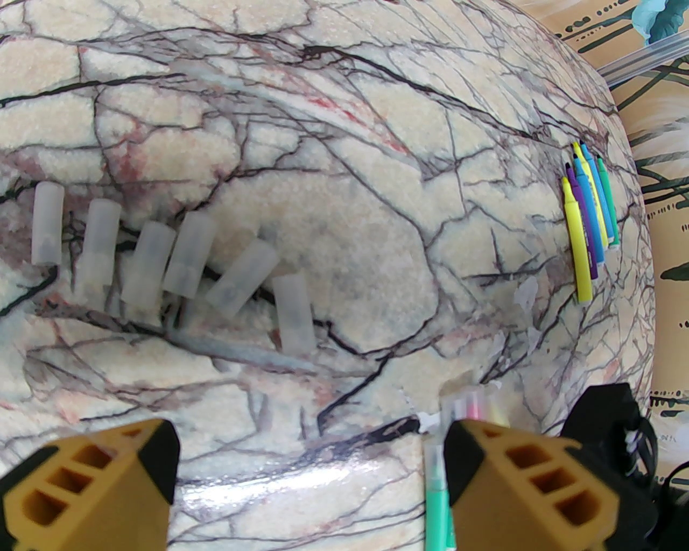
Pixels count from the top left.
A stop to keep the blue pen at pixel 584,150 from being shoved away by the gripper should go on which side of the blue pen at pixel 584,150, left or right, in the camera's view?
Answer: right
If only the right half of the picture were blacked out, would the purple pen at pixel 577,193 be mostly blacked out too?
Answer: yes
If the gripper slid straight sideways into the purple pen at pixel 577,193, which side of the purple pen at pixel 577,193, as the camera sees it, would take the hit, left or right?
Answer: left
If I rotate the picture 270 degrees clockwise, is the gripper above or below the blue pen at pixel 584,150?
Answer: below
